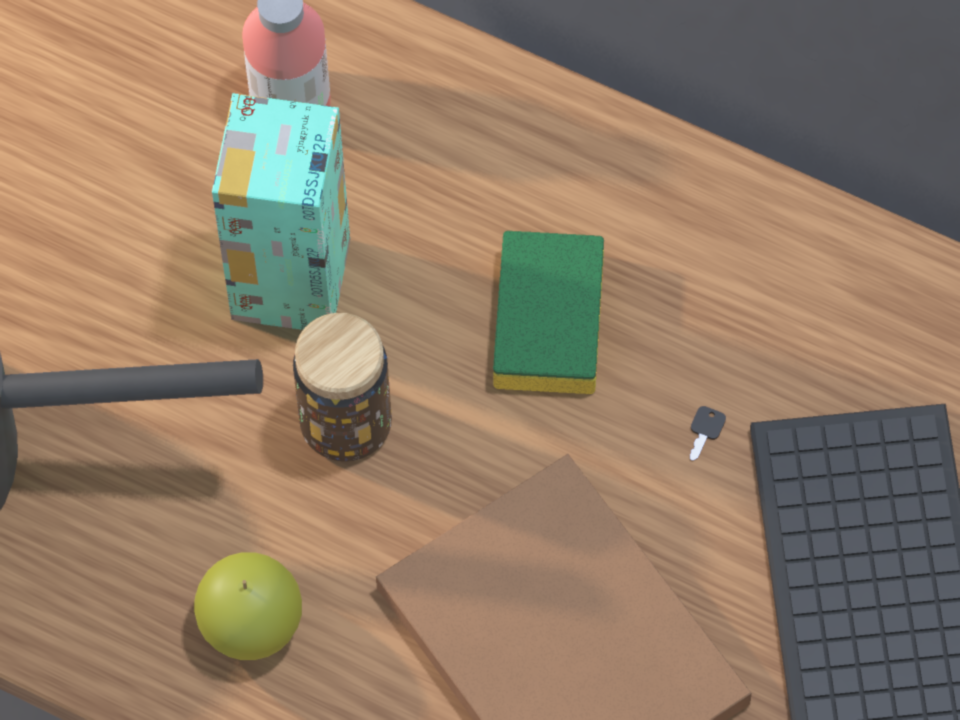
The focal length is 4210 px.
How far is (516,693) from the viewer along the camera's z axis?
2.69m

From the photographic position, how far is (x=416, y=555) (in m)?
2.73

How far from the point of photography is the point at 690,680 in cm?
268.7

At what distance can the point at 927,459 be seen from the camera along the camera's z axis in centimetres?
275.6

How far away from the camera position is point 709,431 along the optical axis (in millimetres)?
2782

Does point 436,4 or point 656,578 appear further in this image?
point 436,4

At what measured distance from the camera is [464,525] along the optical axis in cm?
273.5

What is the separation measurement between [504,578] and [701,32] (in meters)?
0.68

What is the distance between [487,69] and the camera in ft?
9.52

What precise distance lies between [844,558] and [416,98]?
0.45 metres

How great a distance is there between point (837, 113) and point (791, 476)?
1.876 ft

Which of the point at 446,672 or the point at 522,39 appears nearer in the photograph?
the point at 446,672

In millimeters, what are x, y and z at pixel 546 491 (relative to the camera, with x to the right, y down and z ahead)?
(43, 86, 2744)

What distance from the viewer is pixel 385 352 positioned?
2710 millimetres

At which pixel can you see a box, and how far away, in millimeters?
(281, 211), 2663 millimeters

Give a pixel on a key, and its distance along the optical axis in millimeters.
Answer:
(706, 428), 2783 millimeters

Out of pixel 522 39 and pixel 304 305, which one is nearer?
pixel 304 305

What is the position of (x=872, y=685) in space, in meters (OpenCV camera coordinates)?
(0.251, 0.208, 2.690)

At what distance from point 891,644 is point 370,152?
50.1 cm
